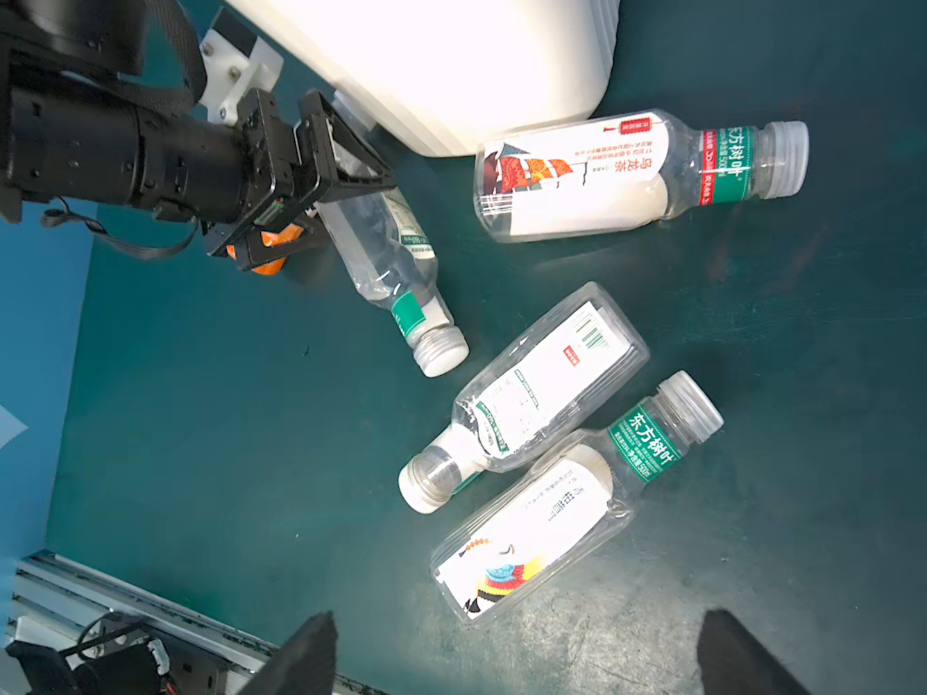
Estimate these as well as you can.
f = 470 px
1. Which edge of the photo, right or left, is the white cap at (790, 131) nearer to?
Right.
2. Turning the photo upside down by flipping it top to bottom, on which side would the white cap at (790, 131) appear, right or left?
Right.
